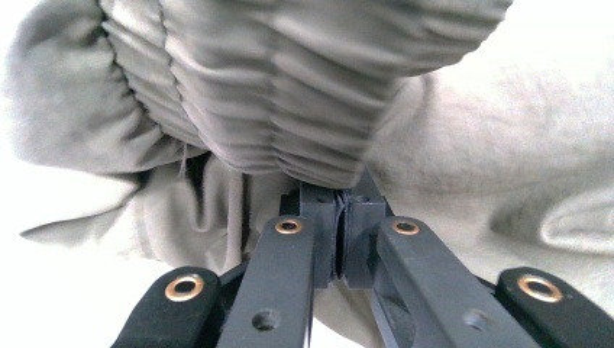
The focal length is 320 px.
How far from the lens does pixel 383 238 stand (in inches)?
3.00

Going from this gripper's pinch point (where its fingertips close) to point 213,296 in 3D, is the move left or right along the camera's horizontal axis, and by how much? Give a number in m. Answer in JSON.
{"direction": "left", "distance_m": 0.027}

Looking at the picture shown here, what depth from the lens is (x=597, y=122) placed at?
0.135m

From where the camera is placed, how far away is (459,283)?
0.192 feet

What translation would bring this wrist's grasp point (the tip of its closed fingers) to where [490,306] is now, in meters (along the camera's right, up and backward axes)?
(0.021, -0.015, 0.061)

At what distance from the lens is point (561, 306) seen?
0.054 metres

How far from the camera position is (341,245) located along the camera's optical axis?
9.4 cm

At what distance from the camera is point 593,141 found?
13.5 cm

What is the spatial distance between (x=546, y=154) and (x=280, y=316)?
128 mm

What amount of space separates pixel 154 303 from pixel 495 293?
64 mm

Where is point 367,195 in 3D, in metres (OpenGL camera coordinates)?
(0.017, -0.006, -0.090)

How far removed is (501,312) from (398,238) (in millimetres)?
25

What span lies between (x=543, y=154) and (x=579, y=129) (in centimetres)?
1.9

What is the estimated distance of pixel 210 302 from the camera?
0.184ft

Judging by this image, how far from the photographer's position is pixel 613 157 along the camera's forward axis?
5.24 inches

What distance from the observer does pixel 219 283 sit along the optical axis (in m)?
0.061

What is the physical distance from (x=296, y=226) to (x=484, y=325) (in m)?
0.043

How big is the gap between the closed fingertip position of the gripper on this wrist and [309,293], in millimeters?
59

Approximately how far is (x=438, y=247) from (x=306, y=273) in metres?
0.030

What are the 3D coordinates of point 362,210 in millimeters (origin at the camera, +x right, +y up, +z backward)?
(15, -10, -86)

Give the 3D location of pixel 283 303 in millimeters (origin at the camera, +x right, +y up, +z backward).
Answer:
(-4, -22, -54)
